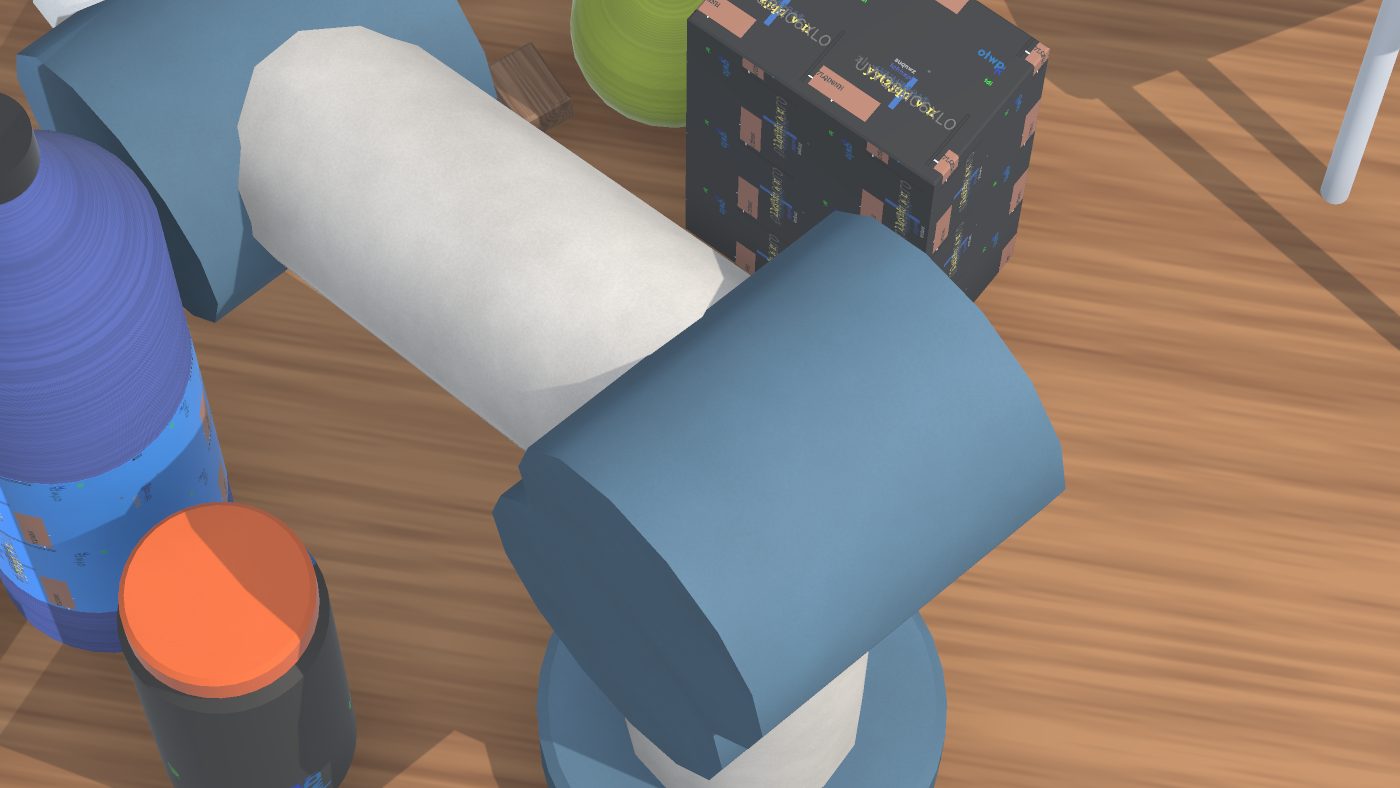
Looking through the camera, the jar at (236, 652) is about 1.25 m away.
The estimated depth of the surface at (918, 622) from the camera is 1.38 m.
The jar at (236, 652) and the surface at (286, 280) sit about 0.25 m from each other.
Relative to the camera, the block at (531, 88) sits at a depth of 1.48 m.
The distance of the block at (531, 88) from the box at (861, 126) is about 0.21 m.
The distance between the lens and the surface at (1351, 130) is 1.43 m.
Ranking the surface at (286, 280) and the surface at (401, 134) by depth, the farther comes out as the surface at (286, 280).
